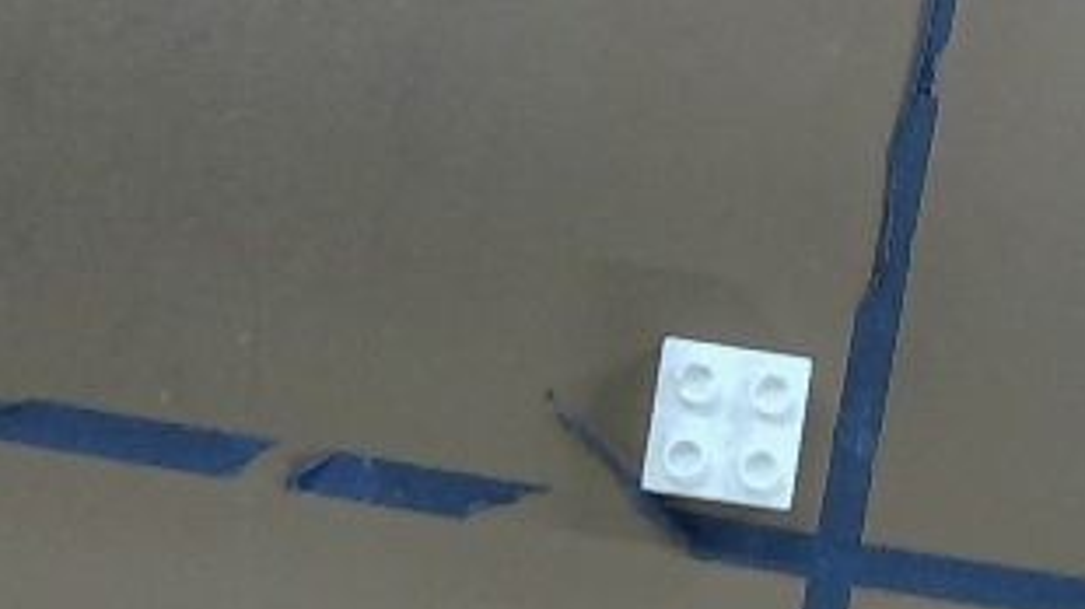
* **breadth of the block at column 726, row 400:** 3 cm.
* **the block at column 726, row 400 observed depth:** 33 cm.
